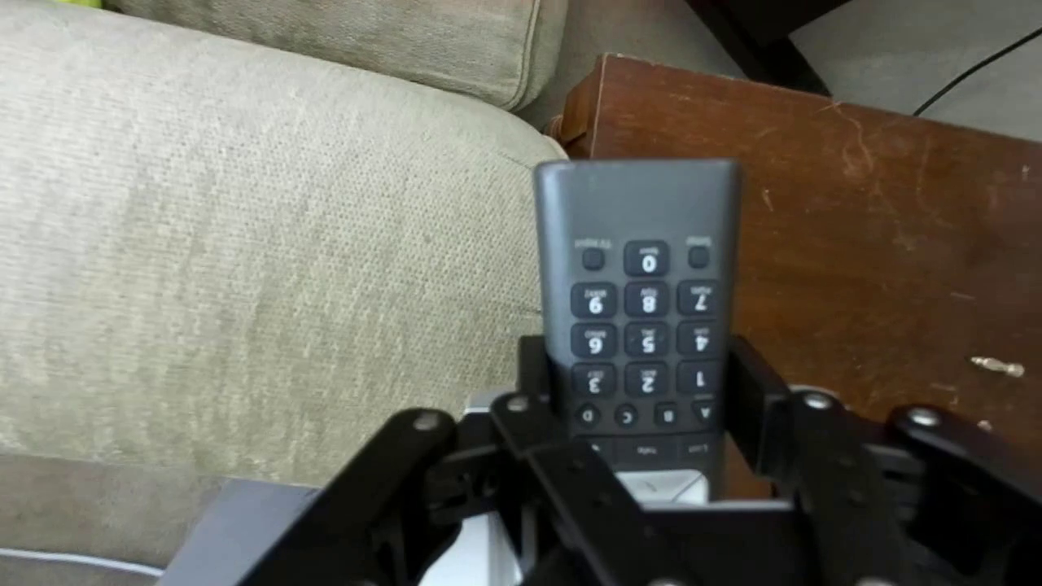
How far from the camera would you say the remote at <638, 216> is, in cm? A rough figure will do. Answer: about 14 cm
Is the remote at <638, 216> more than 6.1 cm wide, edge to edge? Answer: nope
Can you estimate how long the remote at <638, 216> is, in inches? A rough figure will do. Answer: about 3 in
